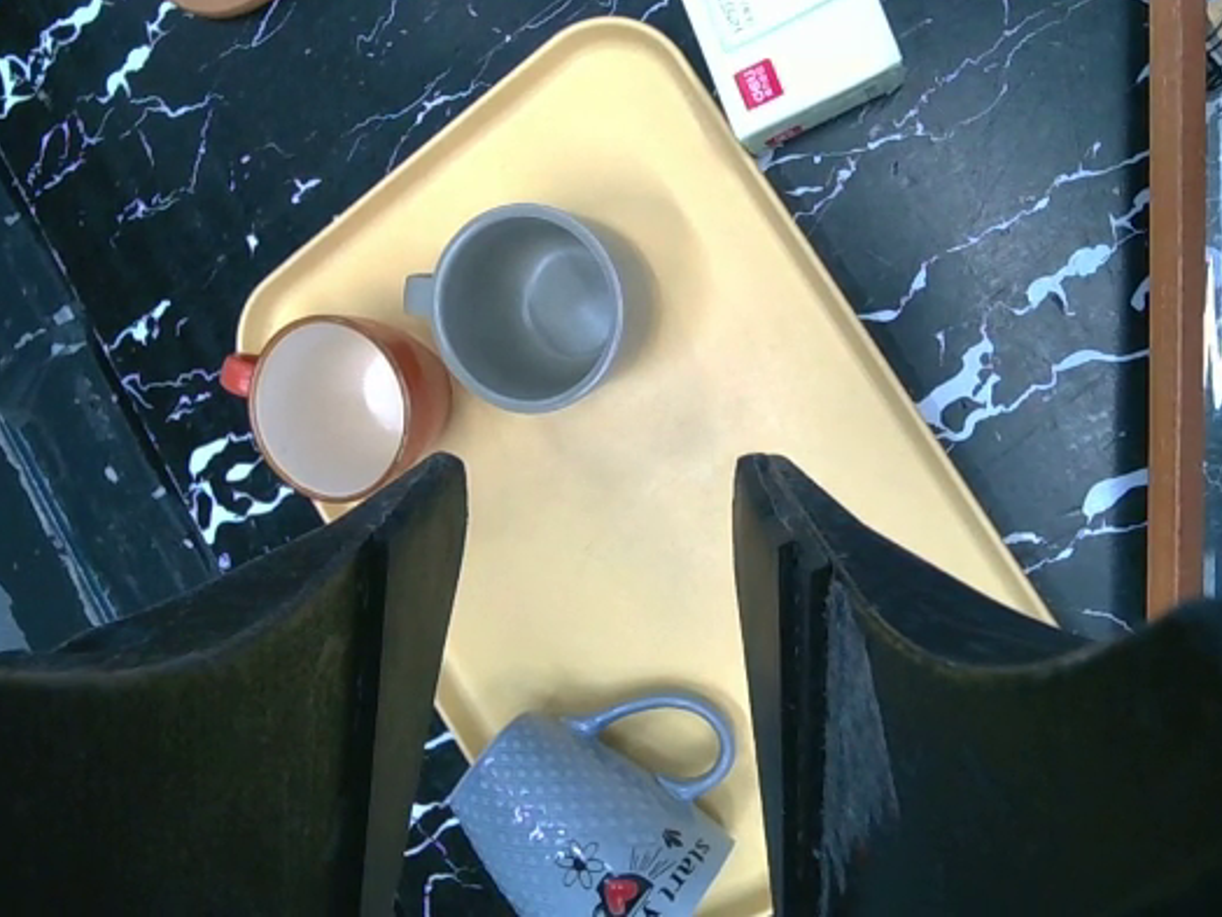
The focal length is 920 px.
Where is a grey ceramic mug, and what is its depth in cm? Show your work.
Pixel: (581, 834)
Opposite edges: (451, 805), (693, 805)
Span in pixels = 693 - 451 = 242 px
Physical span ≈ 8.5 cm
Depth = focal length * physical span / span in pixels = 920 * 8.5 / 242 = 32.3 cm
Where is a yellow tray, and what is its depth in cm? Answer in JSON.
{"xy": [595, 584], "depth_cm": 35.0}
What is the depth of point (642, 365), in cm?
33.5
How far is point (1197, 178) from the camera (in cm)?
26.2
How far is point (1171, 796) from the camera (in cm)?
3.8
